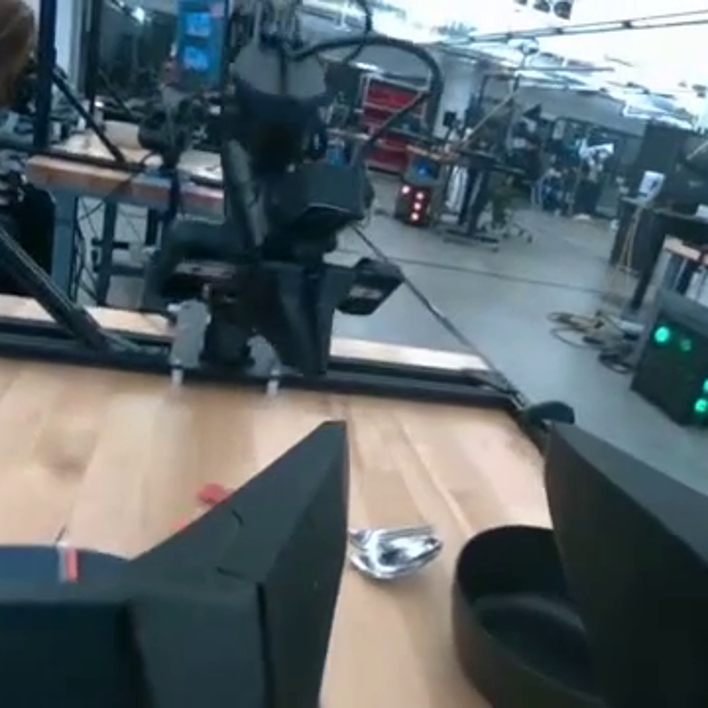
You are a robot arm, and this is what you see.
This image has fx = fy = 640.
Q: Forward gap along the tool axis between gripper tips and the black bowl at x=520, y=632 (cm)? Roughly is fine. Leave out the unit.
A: 26
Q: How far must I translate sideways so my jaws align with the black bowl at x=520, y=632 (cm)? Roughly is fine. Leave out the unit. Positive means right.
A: +9
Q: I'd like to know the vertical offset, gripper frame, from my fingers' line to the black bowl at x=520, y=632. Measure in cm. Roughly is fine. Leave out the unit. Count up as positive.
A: -30
